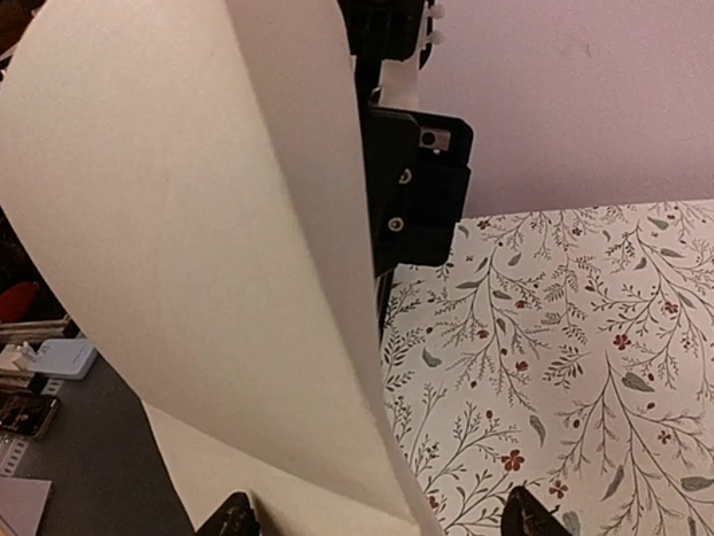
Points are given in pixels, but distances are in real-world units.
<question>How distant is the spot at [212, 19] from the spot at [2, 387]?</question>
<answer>In the real scene, the spot at [2, 387] and the spot at [212, 19] are separated by 798 mm, point to point.</answer>
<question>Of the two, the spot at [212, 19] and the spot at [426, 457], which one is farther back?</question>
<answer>Of the spot at [212, 19] and the spot at [426, 457], the one with the larger depth is the spot at [426, 457].</answer>
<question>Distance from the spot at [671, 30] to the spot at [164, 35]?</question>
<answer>The spot at [164, 35] and the spot at [671, 30] sit about 614 mm from each other.</answer>
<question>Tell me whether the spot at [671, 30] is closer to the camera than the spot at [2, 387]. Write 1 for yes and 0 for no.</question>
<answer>1</answer>
